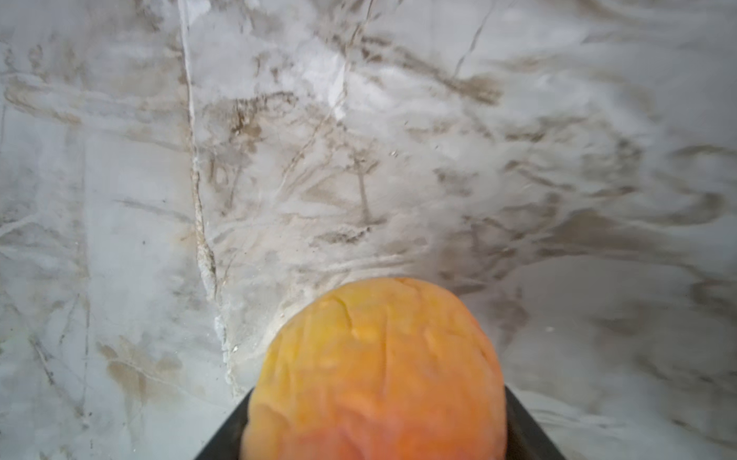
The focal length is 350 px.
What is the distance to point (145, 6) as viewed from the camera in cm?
22.2

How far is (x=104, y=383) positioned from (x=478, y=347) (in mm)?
228

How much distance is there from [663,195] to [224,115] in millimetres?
221

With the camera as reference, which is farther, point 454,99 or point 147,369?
point 147,369

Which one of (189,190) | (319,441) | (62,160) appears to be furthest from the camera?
(62,160)

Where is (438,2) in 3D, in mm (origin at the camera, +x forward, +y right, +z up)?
(173, 36, 109)

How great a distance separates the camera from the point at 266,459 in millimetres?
72

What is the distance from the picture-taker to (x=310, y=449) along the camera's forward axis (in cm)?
6.9

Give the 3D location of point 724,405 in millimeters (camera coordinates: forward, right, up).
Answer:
(138, 139, -63)

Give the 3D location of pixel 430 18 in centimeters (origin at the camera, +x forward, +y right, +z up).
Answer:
(17.3, 3.2, 10.2)

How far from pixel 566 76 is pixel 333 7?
12.5 centimetres

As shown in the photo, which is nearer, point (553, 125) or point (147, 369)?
point (553, 125)

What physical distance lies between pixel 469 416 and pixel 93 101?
0.903 ft

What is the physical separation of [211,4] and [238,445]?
0.738ft

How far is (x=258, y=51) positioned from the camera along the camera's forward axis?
198 mm

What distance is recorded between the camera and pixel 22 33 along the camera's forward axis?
249 mm

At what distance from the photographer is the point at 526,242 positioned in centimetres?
15.8

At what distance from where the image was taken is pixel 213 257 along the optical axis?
7.85 inches

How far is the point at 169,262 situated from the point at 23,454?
143mm

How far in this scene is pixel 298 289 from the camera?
0.608 ft

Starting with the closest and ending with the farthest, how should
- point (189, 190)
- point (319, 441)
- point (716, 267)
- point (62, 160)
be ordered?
1. point (319, 441)
2. point (716, 267)
3. point (189, 190)
4. point (62, 160)

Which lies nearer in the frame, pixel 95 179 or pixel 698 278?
pixel 698 278

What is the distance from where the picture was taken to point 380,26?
0.591 feet
